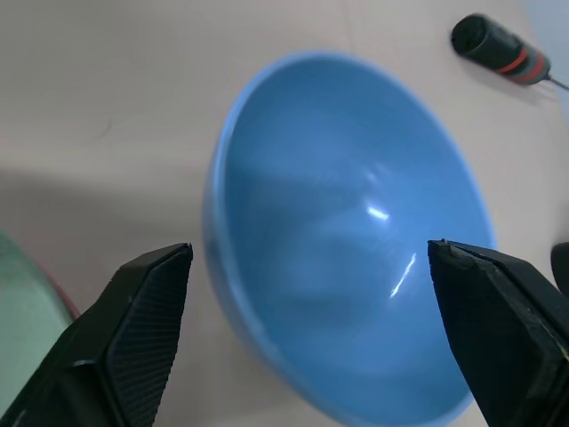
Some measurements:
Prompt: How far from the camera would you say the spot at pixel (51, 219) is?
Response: The depth is 12.3 cm.

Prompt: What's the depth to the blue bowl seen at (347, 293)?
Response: 16.7 cm from the camera.

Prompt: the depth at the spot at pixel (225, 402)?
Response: Its depth is about 9.5 cm.

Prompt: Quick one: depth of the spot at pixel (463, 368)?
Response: Depth: 8.0 cm.

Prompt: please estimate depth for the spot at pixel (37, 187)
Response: Looks like 12.5 cm.

